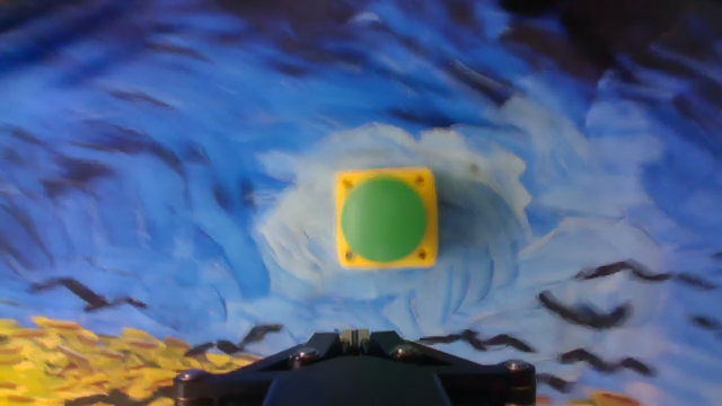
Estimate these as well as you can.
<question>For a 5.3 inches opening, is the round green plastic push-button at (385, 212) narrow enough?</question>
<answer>yes</answer>
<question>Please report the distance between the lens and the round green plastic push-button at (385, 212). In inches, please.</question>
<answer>Around 13.4 inches.</answer>
